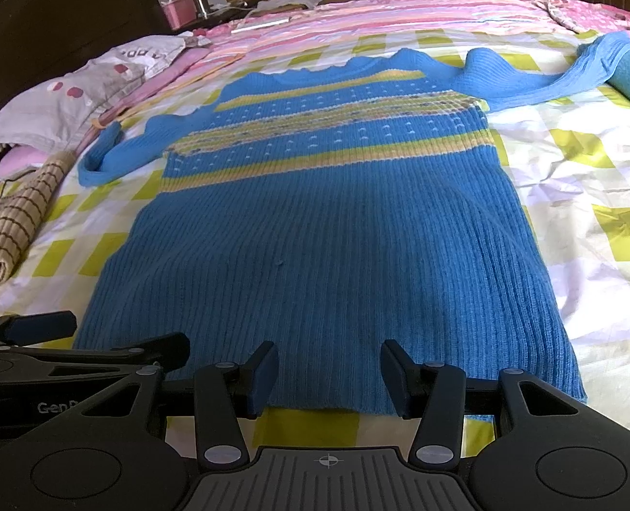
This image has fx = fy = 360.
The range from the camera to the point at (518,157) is 26.2 centimeters.
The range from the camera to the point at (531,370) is 14.5 centimeters.
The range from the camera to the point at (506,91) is 32.2 centimeters.
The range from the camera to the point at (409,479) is 4.9 centimeters.
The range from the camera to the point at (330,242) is 23.6 centimeters.
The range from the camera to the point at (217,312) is 22.0 centimeters.
